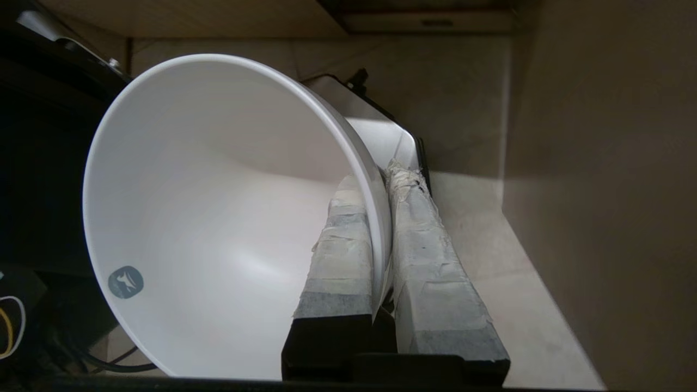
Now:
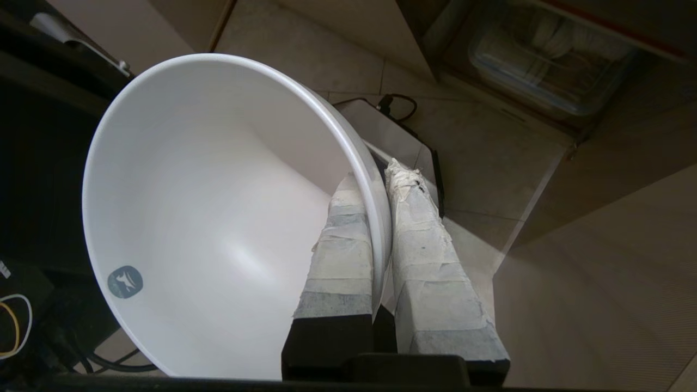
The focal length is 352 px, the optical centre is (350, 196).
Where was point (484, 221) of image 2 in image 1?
[464, 155]
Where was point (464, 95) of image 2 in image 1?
[383, 37]
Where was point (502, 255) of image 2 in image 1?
[500, 182]
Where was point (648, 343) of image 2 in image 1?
out of view
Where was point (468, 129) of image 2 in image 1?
[402, 68]
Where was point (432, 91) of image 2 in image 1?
[350, 49]
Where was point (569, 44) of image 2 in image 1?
out of view
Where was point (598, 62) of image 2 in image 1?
out of view
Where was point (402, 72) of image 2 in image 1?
[313, 45]
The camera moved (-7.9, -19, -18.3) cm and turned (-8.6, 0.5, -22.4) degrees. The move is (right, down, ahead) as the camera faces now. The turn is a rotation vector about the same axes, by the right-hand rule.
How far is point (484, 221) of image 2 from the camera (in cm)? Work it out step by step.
Same point in image 1: (464, 155)
Lens distortion: small
Without the rotation = (464, 155) rotated by (8.6, -0.5, 22.4) degrees = (480, 149)
Shift in y = 149 - 221 = -72 px
Pixels from centre = 149 - 196 = -47 px
Depth = (focal length * move down - pixels from centre * move ahead) / shift = (352 * (-19) - (-47) * (-18.3)) / (-72) = (-6688 - 860.1) / (-72) = -7548.1 / (-72) = 104.8 cm
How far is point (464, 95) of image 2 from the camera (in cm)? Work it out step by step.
Same point in image 1: (383, 37)
Lens distortion: small
Without the rotation = (383, 37) rotated by (8.6, -0.5, 22.4) degrees = (456, -3)
Shift in y = -3 - 95 = -98 px
Pixels from centre = -3 - 196 = -199 px
Depth = (focal length * move down - pixels from centre * move ahead) / shift = (352 * (-19) - (-199) * (-18.3)) / (-98) = (-6688 - 3641.7) / (-98) = -10329.7 / (-98) = 105.4 cm
